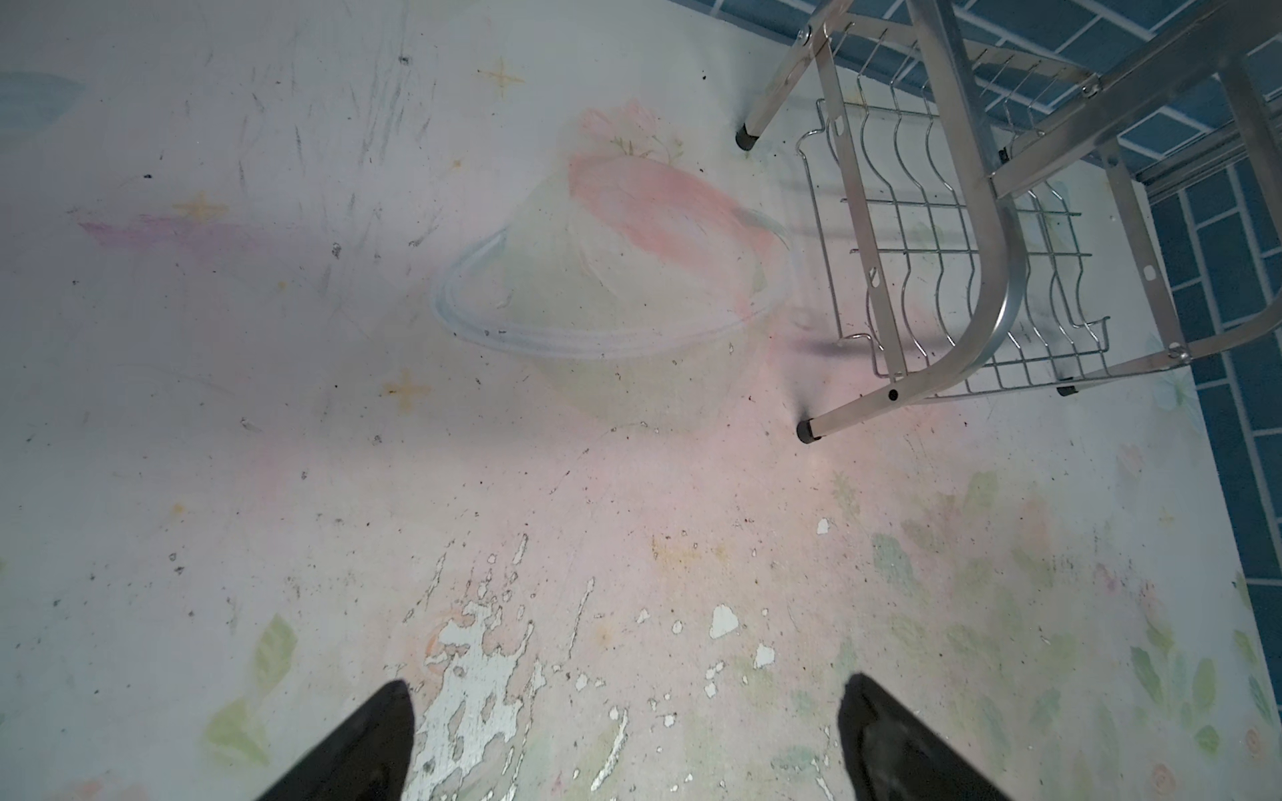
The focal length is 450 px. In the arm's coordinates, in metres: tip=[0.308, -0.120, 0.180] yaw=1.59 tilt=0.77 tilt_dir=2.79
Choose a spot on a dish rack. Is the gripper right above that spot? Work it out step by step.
Dish rack: at (1005, 292)
Going straight down, the gripper lands at: (526, 598)
Gap right in the picture ≈ 0.177 m
Gap up in the picture ≈ 0.125 m
Picture right, in the arm's axes = (cos(yaw), sin(yaw)) = (cos(1.59), sin(1.59)) = (-0.019, 1.000)
Picture up, in the arm's axes = (-sin(yaw), cos(yaw)) = (-1.000, -0.019)
Move = gap right · picture right + gap up · picture up = 0.177 · (-0.019, 1.000) + 0.125 · (-1.000, -0.019) = (-0.128, 0.175) m
Goal = tip + move = (0.308, -0.120) + (-0.128, 0.175) = (0.180, 0.055) m
Distance to move = √((-0.128)² + 0.175²) = 0.217 m
Lined up (within 0.02 m)? 0.217 ≥ 0.02, so no
